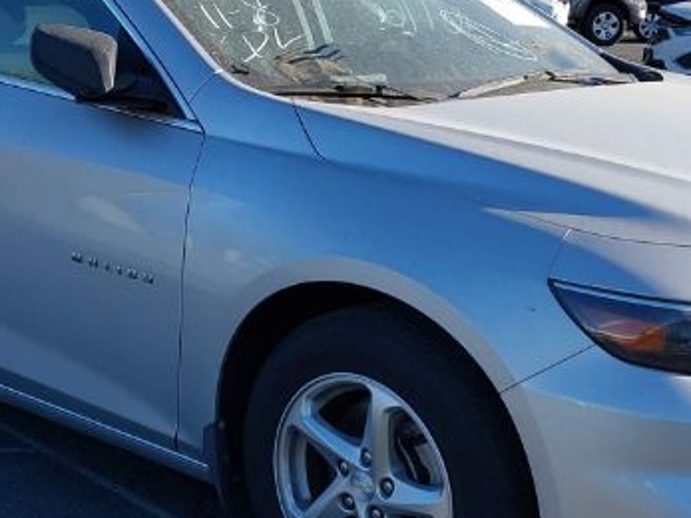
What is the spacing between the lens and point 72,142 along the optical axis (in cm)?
368

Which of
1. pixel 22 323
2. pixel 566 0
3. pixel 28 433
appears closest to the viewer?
pixel 22 323

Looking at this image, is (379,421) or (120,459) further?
(120,459)

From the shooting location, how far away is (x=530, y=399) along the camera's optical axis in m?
2.82

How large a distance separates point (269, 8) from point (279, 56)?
231 mm

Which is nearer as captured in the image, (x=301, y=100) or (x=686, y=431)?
(x=686, y=431)

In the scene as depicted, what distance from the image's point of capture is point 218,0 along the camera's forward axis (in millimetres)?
3814

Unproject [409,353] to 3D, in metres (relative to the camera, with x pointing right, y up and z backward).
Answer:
(0.13, -0.20, -3.02)

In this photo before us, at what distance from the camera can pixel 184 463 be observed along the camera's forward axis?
357 cm

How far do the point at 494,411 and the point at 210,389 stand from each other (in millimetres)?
794

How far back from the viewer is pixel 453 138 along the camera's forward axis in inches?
127

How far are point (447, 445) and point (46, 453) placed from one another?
189 cm

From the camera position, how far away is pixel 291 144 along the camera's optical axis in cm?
331

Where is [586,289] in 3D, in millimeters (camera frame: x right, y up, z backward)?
(461, -60, -2803)

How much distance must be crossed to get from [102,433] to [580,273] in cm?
150

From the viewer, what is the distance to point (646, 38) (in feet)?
70.4

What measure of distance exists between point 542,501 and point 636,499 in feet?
0.67

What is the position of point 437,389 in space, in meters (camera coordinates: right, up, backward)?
(0.19, -0.27, -2.96)

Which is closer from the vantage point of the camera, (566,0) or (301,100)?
(301,100)

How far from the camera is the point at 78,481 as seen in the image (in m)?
4.24

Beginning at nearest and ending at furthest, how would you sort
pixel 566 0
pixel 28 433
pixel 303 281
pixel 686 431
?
1. pixel 686 431
2. pixel 303 281
3. pixel 28 433
4. pixel 566 0

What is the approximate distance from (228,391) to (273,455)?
20cm

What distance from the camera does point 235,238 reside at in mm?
3303
